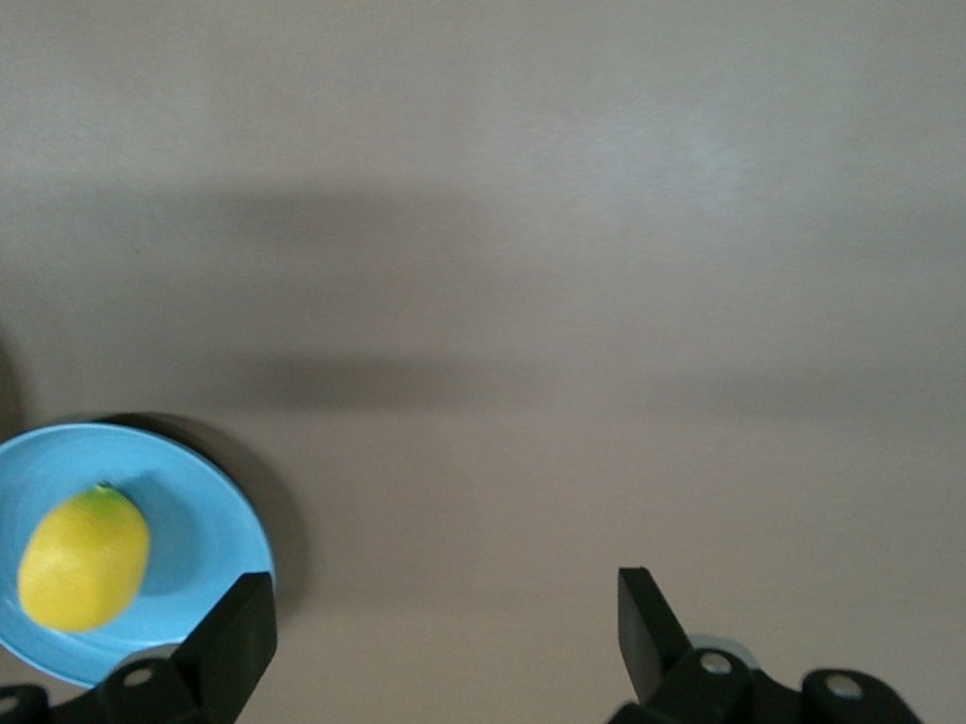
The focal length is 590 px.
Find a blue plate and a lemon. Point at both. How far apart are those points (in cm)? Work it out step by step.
Blue plate: pixel (209, 539), depth ~ 38.3 cm
Lemon: pixel (85, 558), depth ~ 32.9 cm
Offset in the image plane ~ 4.5 cm
Depth offset = 38.3 - 32.9 = 5.4 cm
Distance = sqrt(offset in the image plane**2 + depth offset**2) = sqrt(4.5**2 + 5.4**2) = 7.0 cm
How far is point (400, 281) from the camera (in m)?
0.35
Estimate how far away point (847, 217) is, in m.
0.34
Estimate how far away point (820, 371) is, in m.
0.37
